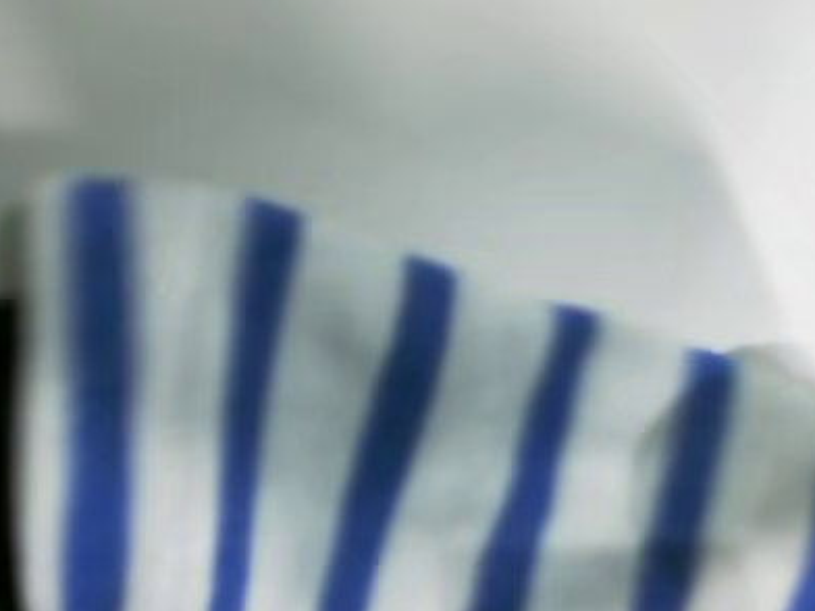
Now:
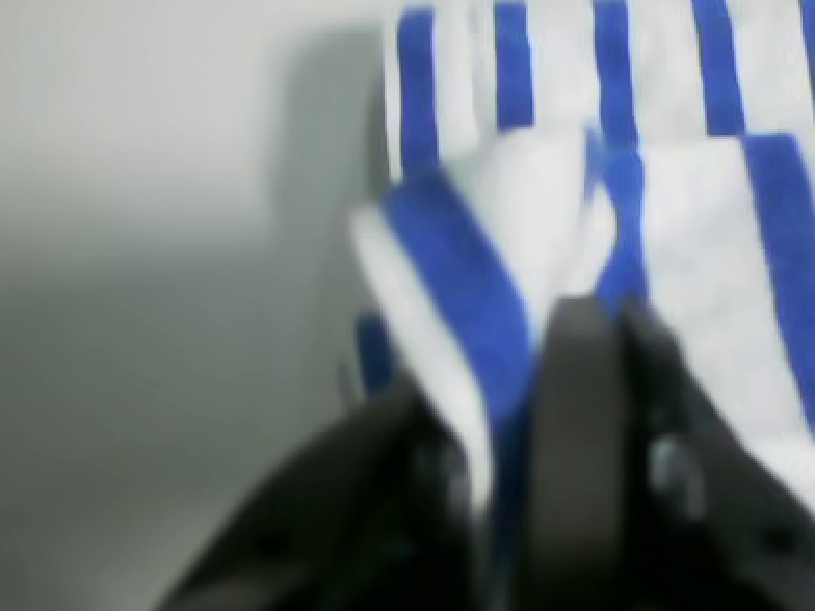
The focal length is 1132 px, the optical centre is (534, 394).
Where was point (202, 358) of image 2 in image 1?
out of view
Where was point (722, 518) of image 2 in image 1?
on the gripper
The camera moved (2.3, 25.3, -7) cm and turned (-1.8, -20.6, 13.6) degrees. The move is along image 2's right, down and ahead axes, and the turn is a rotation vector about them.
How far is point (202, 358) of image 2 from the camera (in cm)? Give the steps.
In image 1: out of view, so can't triangulate
Estimated depth ≈ 21.3 cm
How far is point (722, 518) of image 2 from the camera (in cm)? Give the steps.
In image 1: it moves with the camera, so can't triangulate
Estimated depth ≈ 8.8 cm
